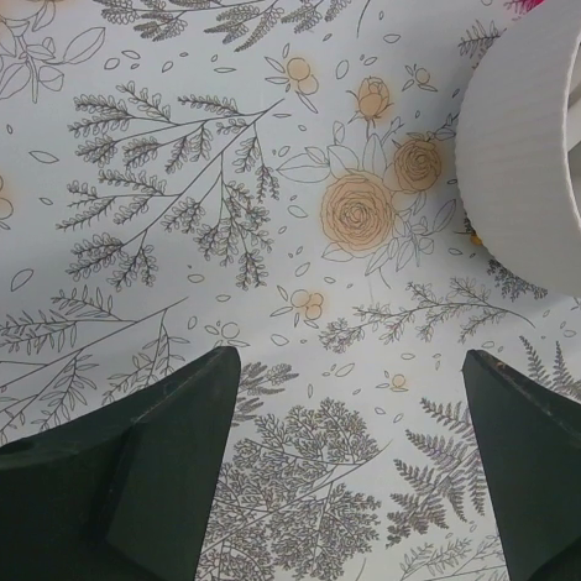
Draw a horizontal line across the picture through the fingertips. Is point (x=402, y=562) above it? no
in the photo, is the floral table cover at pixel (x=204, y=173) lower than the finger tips no
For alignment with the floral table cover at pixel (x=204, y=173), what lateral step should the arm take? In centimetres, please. left: 6.7
